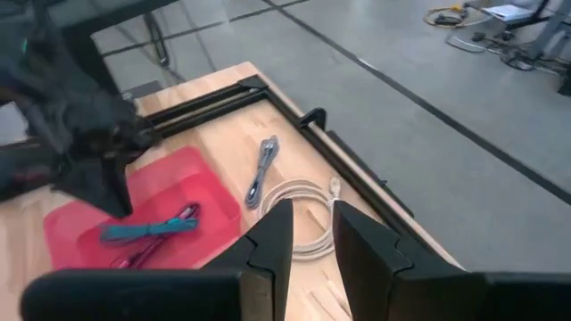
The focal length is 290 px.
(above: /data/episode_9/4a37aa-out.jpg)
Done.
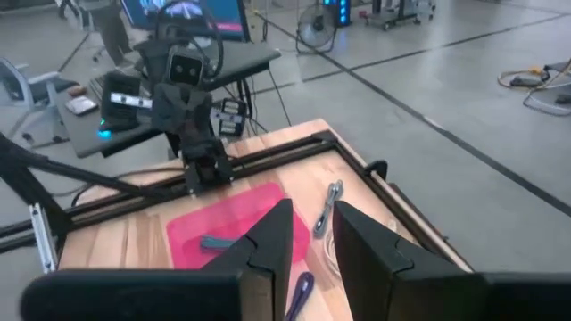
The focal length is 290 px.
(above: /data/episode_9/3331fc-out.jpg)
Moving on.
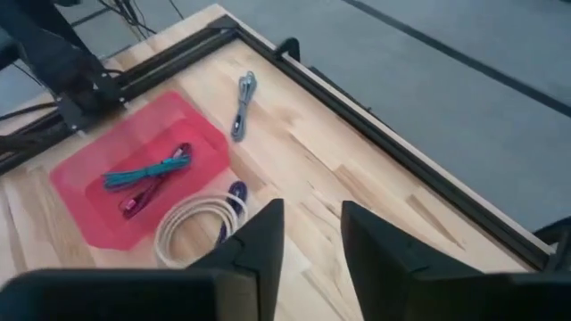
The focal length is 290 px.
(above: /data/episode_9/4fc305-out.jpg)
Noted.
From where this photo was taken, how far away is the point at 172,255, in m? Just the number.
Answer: 0.46
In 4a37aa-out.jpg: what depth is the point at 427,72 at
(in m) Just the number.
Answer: 2.42
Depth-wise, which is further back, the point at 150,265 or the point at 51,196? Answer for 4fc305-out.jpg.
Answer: point at 51,196
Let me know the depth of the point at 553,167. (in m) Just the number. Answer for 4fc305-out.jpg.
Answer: 1.40
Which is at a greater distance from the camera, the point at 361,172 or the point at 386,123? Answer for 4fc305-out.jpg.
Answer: point at 386,123
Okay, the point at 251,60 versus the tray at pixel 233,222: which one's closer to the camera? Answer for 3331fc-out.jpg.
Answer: tray at pixel 233,222
